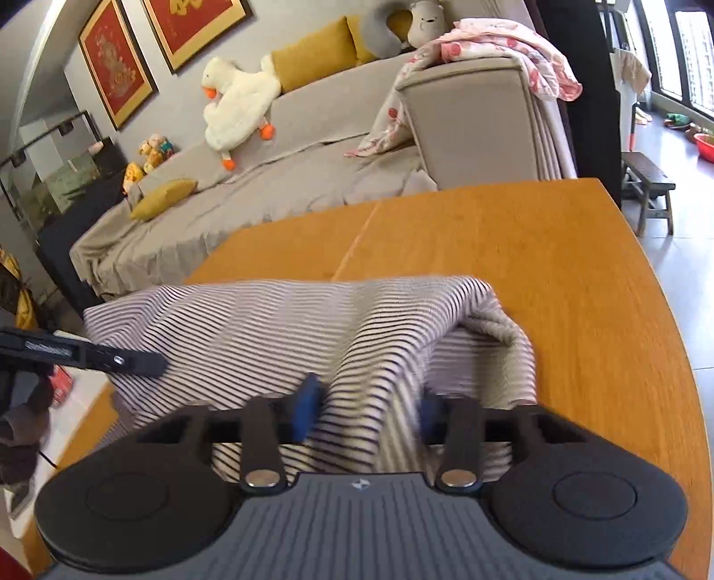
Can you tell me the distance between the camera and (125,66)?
1436 millimetres

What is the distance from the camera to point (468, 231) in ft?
0.942

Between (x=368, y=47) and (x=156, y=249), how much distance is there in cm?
116.0

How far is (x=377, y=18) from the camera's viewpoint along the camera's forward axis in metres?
0.886

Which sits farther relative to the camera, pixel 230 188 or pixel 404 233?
pixel 230 188

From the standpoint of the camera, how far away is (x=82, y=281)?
1.730m

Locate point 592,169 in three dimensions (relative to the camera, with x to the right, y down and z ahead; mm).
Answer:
(813, -468, 889)

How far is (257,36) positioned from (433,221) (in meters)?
1.644

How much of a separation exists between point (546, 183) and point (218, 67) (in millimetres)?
1761

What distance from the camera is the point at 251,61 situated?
4.300 ft

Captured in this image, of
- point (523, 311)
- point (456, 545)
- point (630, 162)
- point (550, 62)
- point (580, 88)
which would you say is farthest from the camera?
point (630, 162)

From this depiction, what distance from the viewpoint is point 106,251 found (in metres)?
1.709

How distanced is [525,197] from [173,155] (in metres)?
2.088

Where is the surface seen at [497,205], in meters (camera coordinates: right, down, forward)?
(0.137, -0.098, 0.305)

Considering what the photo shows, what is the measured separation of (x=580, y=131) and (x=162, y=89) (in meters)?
2.303

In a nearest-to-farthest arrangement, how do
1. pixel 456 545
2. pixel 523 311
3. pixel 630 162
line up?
pixel 456 545 → pixel 523 311 → pixel 630 162

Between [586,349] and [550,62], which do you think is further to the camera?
[550,62]

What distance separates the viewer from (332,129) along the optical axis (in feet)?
3.973

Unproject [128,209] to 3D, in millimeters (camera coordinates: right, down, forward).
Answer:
(-1655, -670, 1877)

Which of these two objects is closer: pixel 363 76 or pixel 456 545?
pixel 456 545

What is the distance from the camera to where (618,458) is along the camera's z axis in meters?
0.051

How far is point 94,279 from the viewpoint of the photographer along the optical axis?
1.681m

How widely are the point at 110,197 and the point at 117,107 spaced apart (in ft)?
2.412
